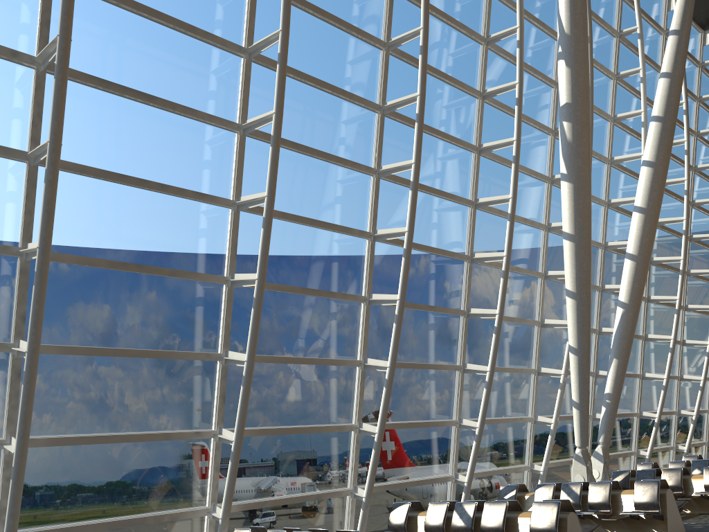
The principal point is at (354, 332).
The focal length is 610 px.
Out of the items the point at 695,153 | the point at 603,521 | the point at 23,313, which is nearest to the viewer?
the point at 23,313

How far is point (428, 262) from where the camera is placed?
461 inches

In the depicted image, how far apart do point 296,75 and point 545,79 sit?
278 inches

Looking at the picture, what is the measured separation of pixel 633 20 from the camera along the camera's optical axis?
16.7m

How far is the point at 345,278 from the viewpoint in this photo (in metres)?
10.4

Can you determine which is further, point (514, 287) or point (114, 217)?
point (514, 287)

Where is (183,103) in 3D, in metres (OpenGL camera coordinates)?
(-2.34, 3.14, -8.39)

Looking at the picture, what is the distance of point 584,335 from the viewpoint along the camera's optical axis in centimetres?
1220

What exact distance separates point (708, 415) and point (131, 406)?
66.1 feet

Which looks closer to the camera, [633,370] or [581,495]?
[581,495]

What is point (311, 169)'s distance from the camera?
32.2ft

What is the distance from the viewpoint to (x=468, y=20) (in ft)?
40.0

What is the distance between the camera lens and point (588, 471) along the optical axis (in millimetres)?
12642

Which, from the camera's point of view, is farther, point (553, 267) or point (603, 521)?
point (553, 267)

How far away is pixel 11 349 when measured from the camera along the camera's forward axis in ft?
23.2

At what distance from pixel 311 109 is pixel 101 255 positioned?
163 inches

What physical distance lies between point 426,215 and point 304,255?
302 cm

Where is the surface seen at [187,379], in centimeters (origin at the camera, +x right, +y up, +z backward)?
(-235, -67, -858)

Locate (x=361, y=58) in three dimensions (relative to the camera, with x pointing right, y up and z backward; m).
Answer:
(0.12, 4.68, -10.43)

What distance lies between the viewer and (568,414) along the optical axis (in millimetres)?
15245

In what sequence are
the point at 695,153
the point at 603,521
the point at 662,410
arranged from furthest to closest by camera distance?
1. the point at 695,153
2. the point at 662,410
3. the point at 603,521

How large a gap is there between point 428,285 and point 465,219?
1.74 m

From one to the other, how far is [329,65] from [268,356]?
487cm
